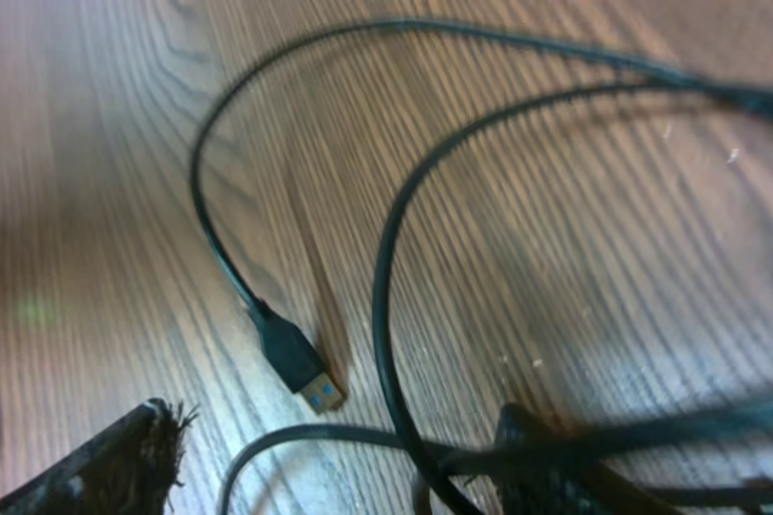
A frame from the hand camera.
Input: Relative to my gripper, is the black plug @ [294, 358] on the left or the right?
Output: Left
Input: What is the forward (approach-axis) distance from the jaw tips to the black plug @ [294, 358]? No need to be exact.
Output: Roughly 3 in
